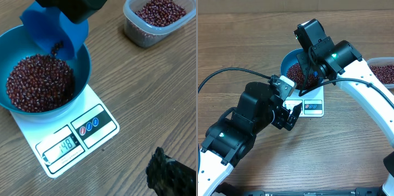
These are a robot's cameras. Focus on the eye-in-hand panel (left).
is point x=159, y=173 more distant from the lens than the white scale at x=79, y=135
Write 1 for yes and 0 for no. 0
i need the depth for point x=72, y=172 Its depth is about 29.9 cm.
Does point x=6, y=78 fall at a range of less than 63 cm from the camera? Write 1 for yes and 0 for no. 1
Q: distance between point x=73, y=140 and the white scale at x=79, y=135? Around 1.4 cm, point to point.
